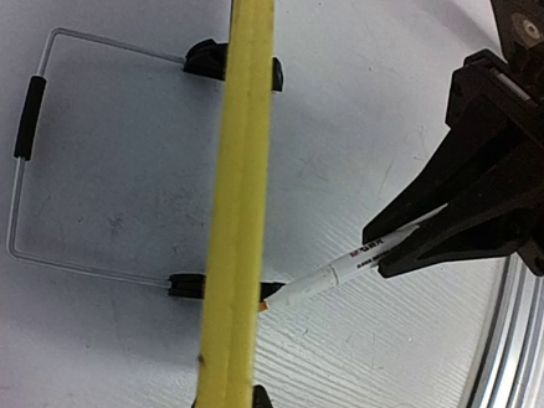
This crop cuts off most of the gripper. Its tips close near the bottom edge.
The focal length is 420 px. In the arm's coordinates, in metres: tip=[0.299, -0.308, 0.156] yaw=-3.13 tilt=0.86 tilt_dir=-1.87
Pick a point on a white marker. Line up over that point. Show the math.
White marker: pixel (363, 258)
Spot straight below the gripper: (149, 362)
Offset right in the picture ≈ 0.067 m
Offset up in the picture ≈ 0.045 m
Picture right, in the arm's axes = (cos(yaw), sin(yaw)) = (cos(-3.13), sin(-3.13)) = (-1.000, -0.012)
Picture up, in the arm's axes = (-sin(yaw), cos(yaw)) = (0.012, -1.000)
Move = offset right × picture right + offset up × picture up = 0.067 × (-1.000, -0.012) + 0.045 × (0.012, -1.000) = (-0.066, -0.046) m
Goal = tip + move = (0.299, -0.308) + (-0.066, -0.046) = (0.233, -0.354) m
Distance to move = √((-0.066)² + (-0.046)²) = 0.080 m
Lined up to begin with (within 0.02 m)? 0.080 ≥ 0.02, so no
